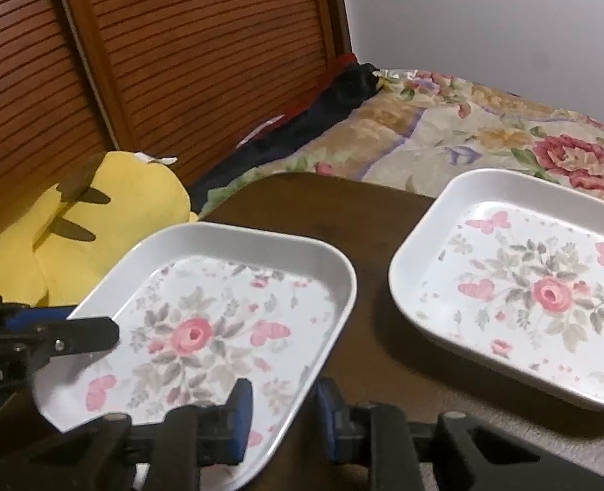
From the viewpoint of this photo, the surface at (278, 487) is 0.127 metres away.
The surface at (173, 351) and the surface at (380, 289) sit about 0.106 metres from each other.
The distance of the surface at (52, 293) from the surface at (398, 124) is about 0.788 metres.
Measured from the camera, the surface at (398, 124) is 0.901 metres away.
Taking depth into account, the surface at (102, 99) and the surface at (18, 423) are 0.565 metres apart.
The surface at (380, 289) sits 0.198 metres from the camera.
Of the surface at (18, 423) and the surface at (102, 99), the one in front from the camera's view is the surface at (18, 423).
